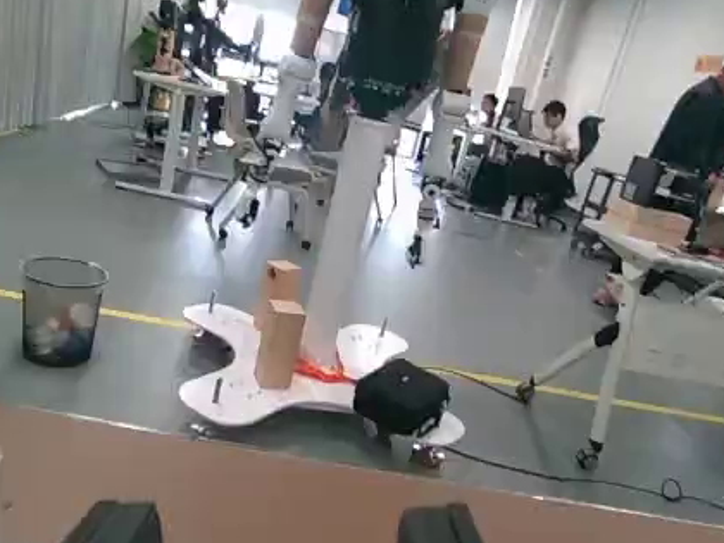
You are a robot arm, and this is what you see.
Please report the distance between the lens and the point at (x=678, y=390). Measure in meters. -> 3.14 m
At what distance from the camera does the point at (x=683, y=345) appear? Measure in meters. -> 2.25 m
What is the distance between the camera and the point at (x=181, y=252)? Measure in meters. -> 3.34 m
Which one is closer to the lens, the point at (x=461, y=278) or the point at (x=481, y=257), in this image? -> the point at (x=461, y=278)
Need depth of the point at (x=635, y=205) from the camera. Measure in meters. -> 2.24 m
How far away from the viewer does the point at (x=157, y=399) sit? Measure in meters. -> 1.95 m
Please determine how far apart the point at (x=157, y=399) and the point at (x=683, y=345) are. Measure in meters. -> 1.71 m
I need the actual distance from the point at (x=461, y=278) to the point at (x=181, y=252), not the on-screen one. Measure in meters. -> 1.72 m
